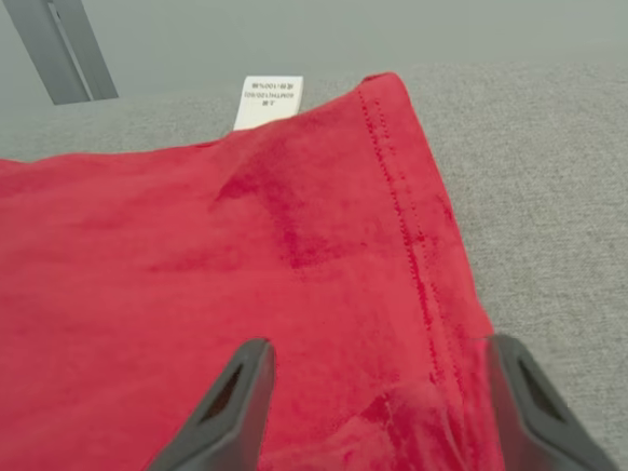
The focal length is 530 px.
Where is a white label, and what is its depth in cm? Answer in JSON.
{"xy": [271, 94], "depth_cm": 23.8}
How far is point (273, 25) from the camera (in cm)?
57.4
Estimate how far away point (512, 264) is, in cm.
17.5
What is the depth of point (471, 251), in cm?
18.1
